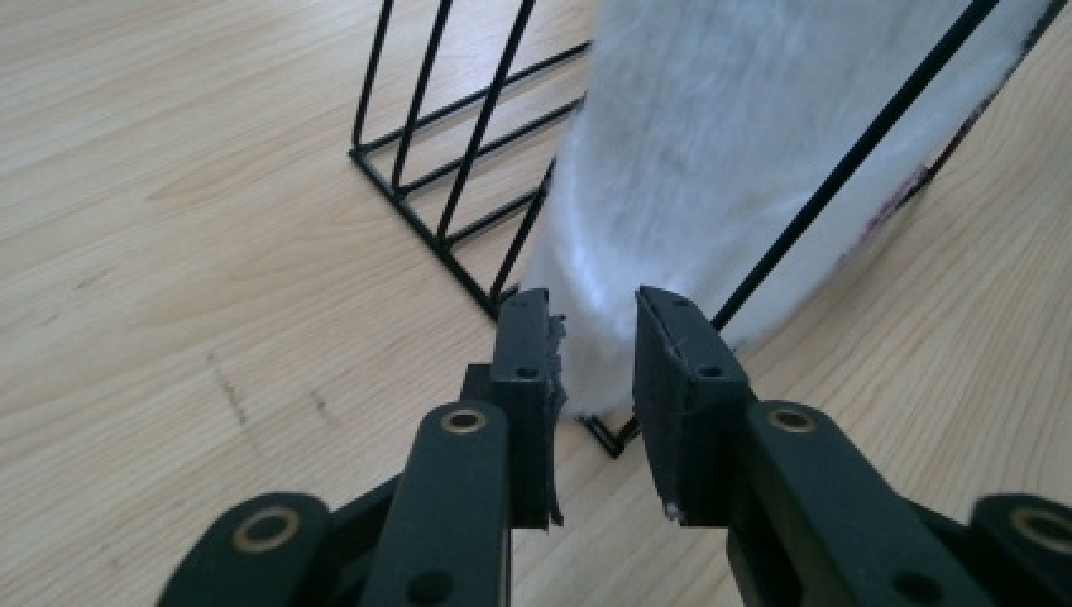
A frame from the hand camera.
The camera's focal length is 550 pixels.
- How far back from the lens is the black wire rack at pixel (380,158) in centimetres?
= 23.1
